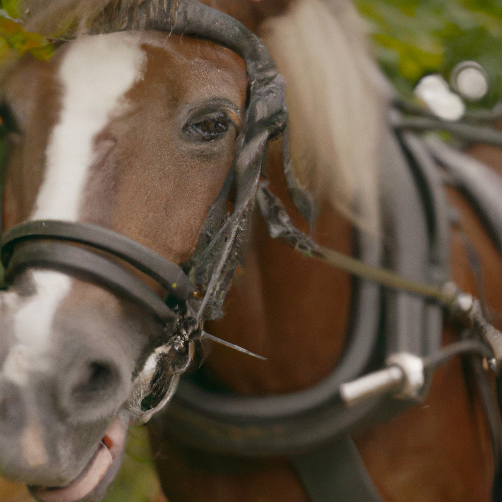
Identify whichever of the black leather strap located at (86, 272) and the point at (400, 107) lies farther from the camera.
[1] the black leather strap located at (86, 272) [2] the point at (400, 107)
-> [2]
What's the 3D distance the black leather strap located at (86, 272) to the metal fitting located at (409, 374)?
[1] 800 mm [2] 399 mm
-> [2]
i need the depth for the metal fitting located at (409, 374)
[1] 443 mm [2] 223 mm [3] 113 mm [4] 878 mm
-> [4]
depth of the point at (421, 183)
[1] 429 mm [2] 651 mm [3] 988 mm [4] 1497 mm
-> [3]
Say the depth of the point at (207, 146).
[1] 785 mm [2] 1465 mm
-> [1]
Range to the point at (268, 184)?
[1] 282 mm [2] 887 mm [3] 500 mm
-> [2]
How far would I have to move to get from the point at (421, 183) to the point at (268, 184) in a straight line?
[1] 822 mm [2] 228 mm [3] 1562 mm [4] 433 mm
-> [2]
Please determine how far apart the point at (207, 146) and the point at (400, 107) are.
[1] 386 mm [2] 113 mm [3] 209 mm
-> [1]
